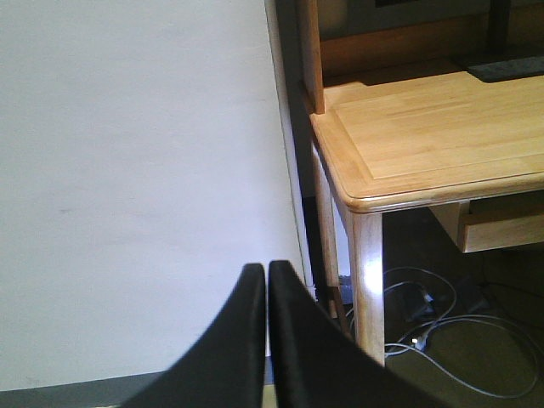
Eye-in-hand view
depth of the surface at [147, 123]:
77 centimetres.
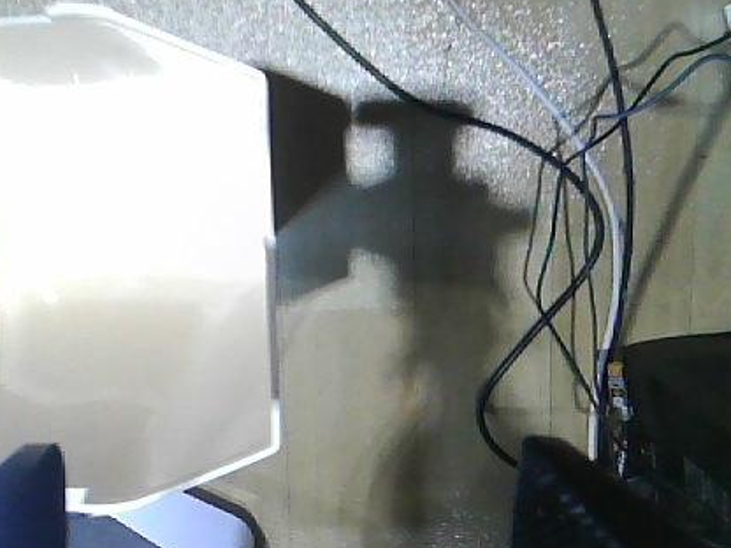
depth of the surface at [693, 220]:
85 centimetres.
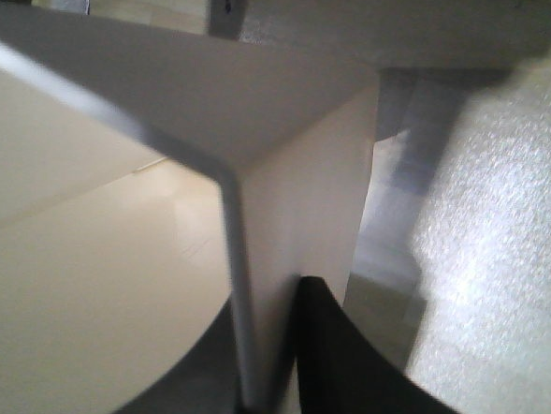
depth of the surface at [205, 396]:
7 centimetres.
